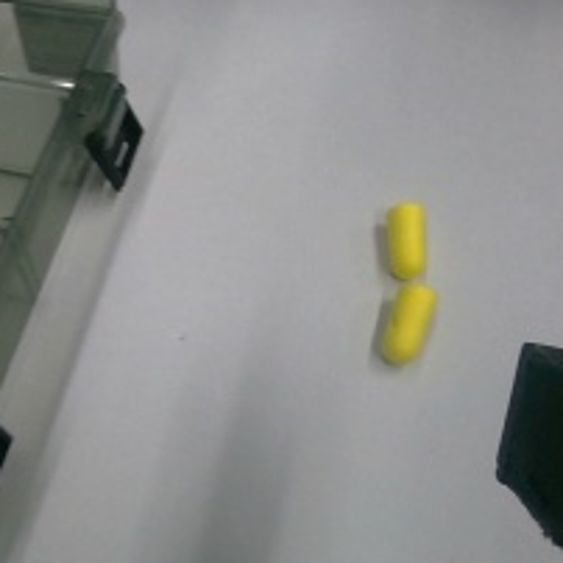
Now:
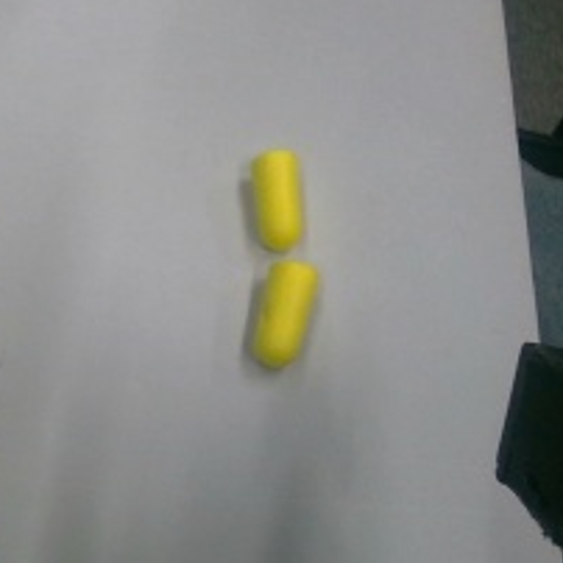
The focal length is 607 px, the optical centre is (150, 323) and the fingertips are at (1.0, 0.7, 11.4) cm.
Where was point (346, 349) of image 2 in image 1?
[454, 357]
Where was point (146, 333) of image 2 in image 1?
[296, 329]
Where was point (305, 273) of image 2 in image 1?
[428, 294]
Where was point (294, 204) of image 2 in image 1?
[419, 244]
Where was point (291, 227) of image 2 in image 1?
[416, 261]
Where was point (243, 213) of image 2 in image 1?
[377, 250]
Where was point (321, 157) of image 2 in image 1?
[442, 213]
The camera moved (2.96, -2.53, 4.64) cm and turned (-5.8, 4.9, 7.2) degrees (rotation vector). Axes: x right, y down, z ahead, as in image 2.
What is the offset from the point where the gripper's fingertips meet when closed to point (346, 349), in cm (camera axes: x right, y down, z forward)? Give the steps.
Same point in image 1: (454, 357)
Lens distortion: small
With the camera's turn undone = (454, 357) rotated by (5.8, -4.9, -7.2) degrees = (390, 262)
Parallax in y = 262 − 349 = -87 px
Pixels from centre = 262 − 323 = -61 px
Depth = (focal length × move down − pixels from centre × move ahead) ÷ parallax = (607 × (-2.53) − (-61) × 4.64) ÷ (-87) = (-1535.71 − (-283.04)) ÷ (-87) = -1252.67 ÷ (-87) = 14.4 cm
Right of the camera = (x − centre x) × depth ÷ focal length = (346 − 150) × 14.4 ÷ 607 = 4.6 cm
Down from the camera = (y − centre y) × depth ÷ focal length = (349 − 323) × 14.4 ÷ 607 = 0.6 cm
Offset = (right, down, depth) − fingertips = (4.6, 0.6, 14.4) − (1.0, 0.7, 11.4) = (3.6, -0.1, 3.0) cm
Between the fingers? no
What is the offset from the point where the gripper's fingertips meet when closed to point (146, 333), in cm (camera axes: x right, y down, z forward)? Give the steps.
Same point in image 1: (296, 329)
Lens distortion: small
With the camera's turn undone = (296, 329) rotated by (5.8, -4.9, -7.2) degrees = (239, 253)
Parallax in x = 239 − 146 = 93 px
Pixels from centre = 239 − 150 = 89 px
Depth = (focal length × move right − pixels from centre × move ahead) ÷ parallax = (607 × 2.96 − 89 × 4.64) ÷ 93 = (1796.72 − 412.96) ÷ 93 = 1383.76 ÷ 93 = 14.9 cm
Right of the camera = (x − centre x) × depth ÷ focal length = (146 − 150) × 14.9 ÷ 607 = -0.1 cm
Down from the camera = (y − centre y) × depth ÷ focal length = (333 − 323) × 14.9 ÷ 607 = 0.2 cm
Offset = (right, down, depth) − fingertips = (-0.1, 0.2, 14.9) − (1.0, 0.7, 11.4) = (-1.1, -0.5, 3.5) cm
Between the fingers? no
